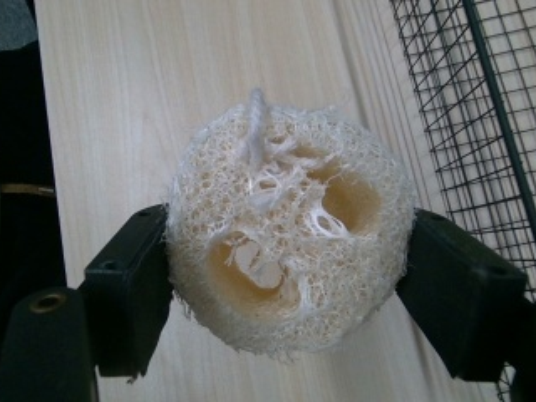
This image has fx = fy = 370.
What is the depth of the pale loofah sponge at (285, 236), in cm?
8.1
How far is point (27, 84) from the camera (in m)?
0.368
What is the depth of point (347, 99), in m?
0.236
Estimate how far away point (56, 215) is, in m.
0.365
